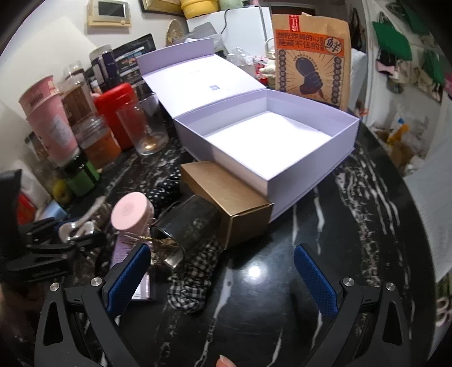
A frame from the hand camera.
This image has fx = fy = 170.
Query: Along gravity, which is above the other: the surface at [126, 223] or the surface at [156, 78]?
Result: surface at [156, 78]
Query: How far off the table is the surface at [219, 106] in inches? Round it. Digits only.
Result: 2
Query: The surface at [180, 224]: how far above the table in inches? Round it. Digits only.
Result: 3
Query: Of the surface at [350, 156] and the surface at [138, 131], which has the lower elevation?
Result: surface at [350, 156]
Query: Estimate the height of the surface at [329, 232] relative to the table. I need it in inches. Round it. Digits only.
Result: 0
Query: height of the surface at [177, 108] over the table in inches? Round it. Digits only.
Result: 3
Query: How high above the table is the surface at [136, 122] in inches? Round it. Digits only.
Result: 3
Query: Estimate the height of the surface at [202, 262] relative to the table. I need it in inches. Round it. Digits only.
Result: 1
